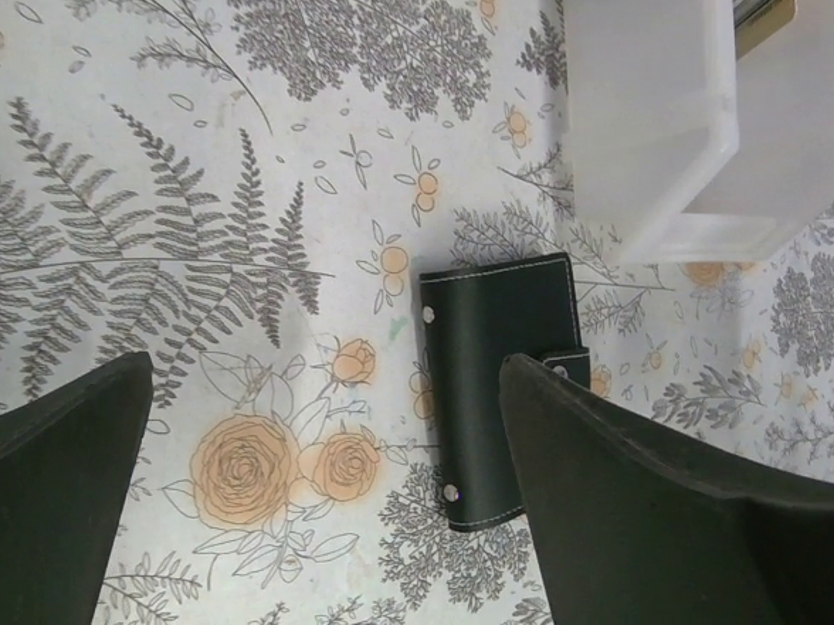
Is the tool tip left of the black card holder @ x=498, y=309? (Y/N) Y
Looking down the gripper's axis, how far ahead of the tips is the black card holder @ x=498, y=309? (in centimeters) 7.1 cm.
